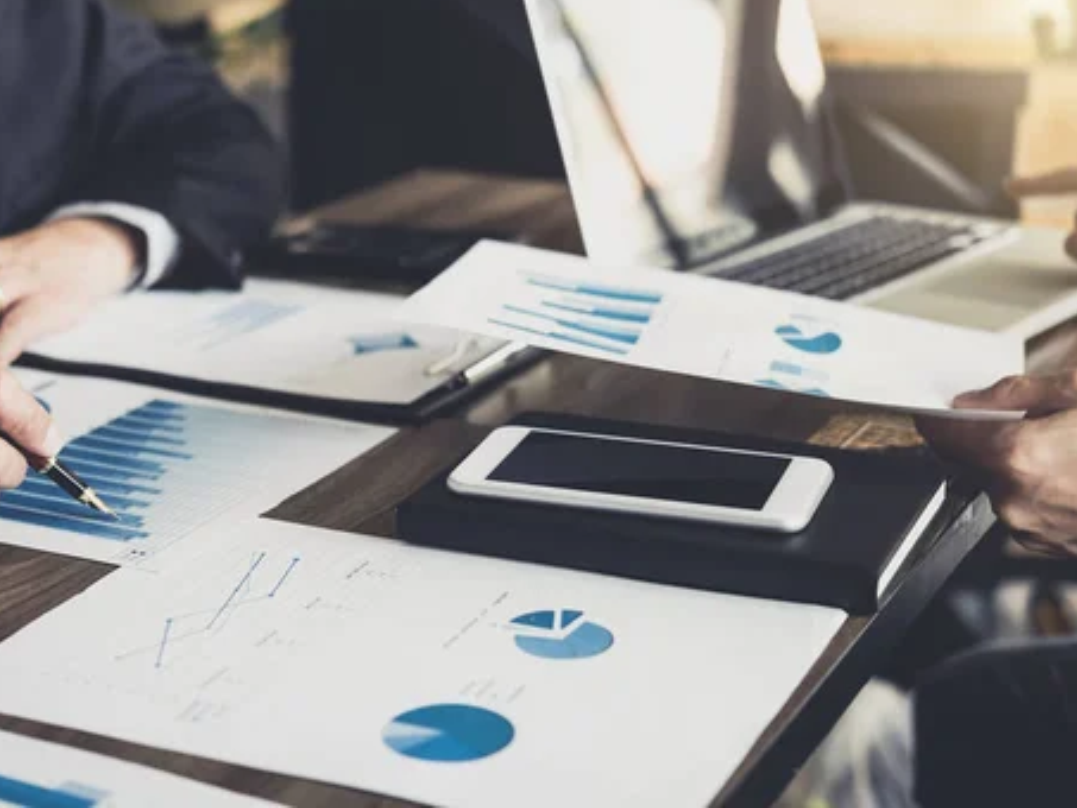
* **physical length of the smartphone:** 14.3 cm.
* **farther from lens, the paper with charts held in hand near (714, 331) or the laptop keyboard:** The laptop keyboard.
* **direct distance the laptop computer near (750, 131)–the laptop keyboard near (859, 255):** 9.5 cm.
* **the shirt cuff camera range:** 129.2 cm.
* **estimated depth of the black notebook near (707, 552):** 93.3 cm.
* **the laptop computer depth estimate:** 139.5 cm.
